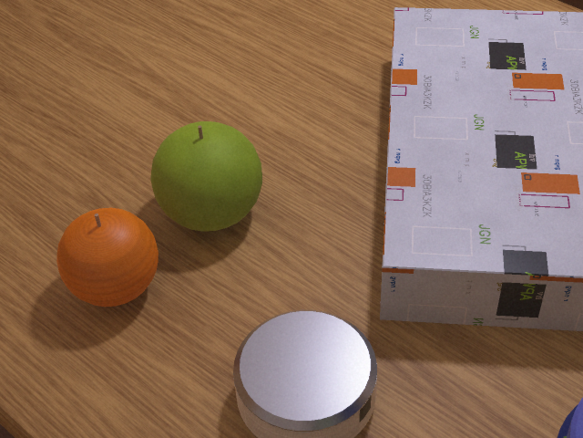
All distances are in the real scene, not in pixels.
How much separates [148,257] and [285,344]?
0.111m

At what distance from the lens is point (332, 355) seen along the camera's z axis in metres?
0.555

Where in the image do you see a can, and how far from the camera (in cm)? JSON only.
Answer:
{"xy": [305, 377], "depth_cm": 54.6}

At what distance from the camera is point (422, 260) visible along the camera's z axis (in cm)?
57.7

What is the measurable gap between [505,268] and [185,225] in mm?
220

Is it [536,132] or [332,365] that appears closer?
[332,365]

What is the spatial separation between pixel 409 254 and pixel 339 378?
3.60 inches

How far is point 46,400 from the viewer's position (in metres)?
0.583

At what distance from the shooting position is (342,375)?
54.5cm

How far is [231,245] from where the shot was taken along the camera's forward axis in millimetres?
665

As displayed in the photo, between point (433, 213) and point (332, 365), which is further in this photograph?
point (433, 213)

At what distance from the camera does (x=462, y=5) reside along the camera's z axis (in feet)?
2.796

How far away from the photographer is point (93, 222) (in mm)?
602

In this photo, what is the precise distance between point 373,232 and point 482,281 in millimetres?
113

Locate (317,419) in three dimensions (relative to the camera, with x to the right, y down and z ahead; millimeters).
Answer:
(15, 112, 526)

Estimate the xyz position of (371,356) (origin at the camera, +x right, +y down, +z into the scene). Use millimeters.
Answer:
(47, 81, 555)

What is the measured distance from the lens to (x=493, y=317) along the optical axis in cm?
60.0

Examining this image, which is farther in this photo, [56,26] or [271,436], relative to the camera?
[56,26]
